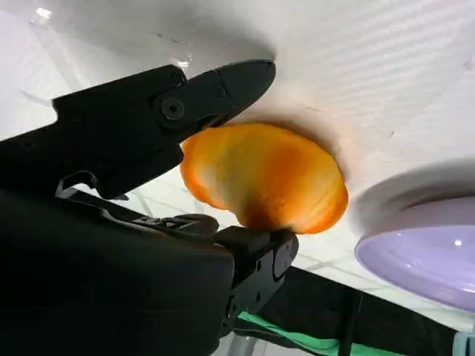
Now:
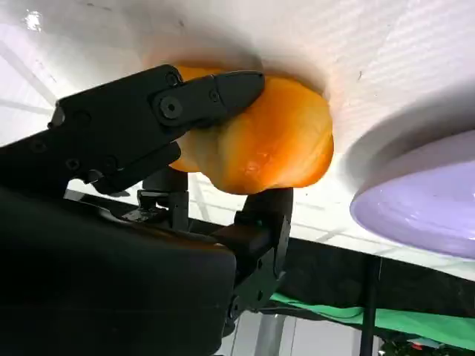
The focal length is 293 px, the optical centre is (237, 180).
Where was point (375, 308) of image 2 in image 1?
[351, 342]
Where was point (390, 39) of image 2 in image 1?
[425, 111]
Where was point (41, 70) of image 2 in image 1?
[83, 78]
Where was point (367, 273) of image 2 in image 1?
[346, 306]
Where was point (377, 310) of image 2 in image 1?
[353, 345]
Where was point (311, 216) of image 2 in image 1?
[309, 247]
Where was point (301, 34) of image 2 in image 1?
[347, 93]
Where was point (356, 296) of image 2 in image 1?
[334, 328]
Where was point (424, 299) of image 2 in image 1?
[399, 339]
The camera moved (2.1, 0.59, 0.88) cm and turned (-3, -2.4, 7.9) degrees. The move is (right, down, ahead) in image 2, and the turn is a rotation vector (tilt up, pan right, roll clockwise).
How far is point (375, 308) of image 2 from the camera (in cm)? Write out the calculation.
Same point in image 1: (351, 342)
Lens distortion: small
Without the rotation = (351, 342) rotated by (3, 2.4, -7.9) degrees = (382, 308)
Shift in x = 382 - 375 = 7 px, too small to triangulate
Depth by eye ~ 63.2 cm
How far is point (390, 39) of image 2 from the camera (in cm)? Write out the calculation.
Same point in image 1: (425, 111)
Lens distortion: small
Without the rotation = (425, 111) rotated by (3, 2.4, -7.9) degrees = (433, 65)
Shift in x = 433 - 390 = 43 px
Pixels from centre = 433 - 237 = 196 px
Depth = (focal length * move right - pixels from centre * move ahead) / shift = (293 * 2.1 - 196 * 0.88) / 43 = (615.3 - 172.48) / 43 = 442.82 / 43 = 10.3 cm
